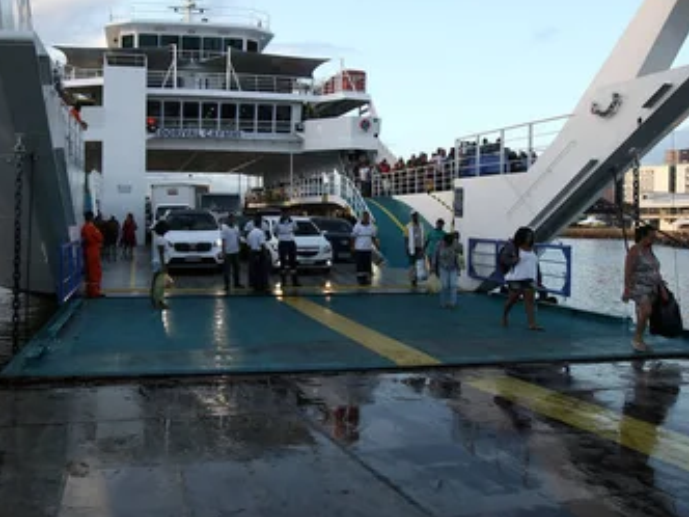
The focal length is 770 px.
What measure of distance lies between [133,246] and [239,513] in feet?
74.6

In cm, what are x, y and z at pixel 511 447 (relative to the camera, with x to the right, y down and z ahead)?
(115, 130, 544)

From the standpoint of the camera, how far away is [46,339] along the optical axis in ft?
29.7

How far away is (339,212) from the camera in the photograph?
26.3m

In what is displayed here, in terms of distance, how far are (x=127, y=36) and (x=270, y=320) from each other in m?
24.4

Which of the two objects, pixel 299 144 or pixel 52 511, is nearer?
pixel 52 511

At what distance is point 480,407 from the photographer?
21.6ft

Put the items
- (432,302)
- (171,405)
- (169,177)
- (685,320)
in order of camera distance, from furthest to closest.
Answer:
(169,177), (685,320), (432,302), (171,405)

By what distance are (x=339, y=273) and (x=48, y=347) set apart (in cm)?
1081

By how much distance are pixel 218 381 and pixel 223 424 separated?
1.51 m

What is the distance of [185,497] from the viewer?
4.34m

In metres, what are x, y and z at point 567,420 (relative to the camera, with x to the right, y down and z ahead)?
(1.74, 1.26, 6.19)

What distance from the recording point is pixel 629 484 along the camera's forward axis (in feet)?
15.5

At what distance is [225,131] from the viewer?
92.5 feet

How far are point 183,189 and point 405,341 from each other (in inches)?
930

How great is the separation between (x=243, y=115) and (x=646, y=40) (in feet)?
62.1

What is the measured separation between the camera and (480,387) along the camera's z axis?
740cm

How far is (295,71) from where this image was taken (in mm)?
32218

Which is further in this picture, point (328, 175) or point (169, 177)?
point (169, 177)

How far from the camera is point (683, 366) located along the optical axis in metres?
8.71

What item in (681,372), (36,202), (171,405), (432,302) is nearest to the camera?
(171,405)

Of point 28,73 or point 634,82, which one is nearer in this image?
point 28,73

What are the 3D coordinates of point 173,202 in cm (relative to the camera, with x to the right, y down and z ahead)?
(-725, -237, 3203)
